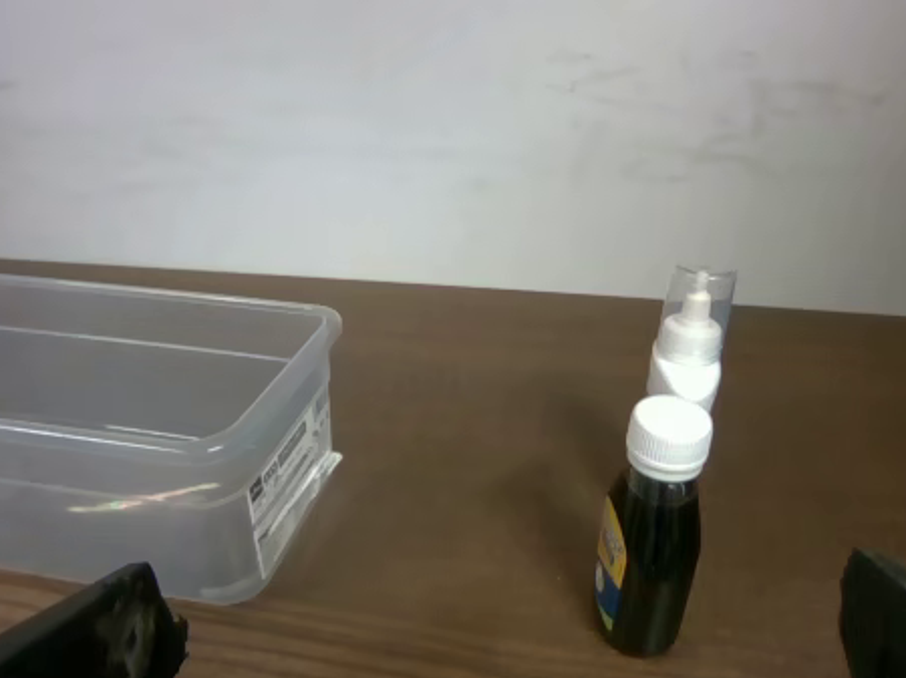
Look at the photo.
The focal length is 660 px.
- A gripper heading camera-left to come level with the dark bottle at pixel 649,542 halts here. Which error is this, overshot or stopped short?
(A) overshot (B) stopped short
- (A)
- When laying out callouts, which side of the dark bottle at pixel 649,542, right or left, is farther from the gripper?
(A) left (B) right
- (B)
